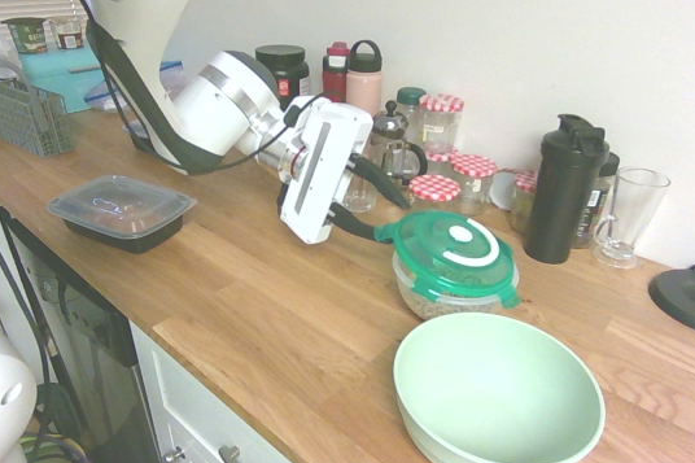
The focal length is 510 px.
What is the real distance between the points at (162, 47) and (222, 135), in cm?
15.7
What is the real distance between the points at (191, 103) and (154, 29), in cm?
15.5
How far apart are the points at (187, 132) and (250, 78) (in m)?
0.108
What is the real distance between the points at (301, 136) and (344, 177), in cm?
8.0
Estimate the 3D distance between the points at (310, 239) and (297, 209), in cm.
4.7
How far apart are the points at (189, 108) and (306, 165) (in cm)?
17.0
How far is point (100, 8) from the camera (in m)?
0.467
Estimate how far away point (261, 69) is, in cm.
66.2
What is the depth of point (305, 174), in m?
0.707
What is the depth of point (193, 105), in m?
0.638
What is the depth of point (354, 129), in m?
0.640
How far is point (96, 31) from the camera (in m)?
0.487
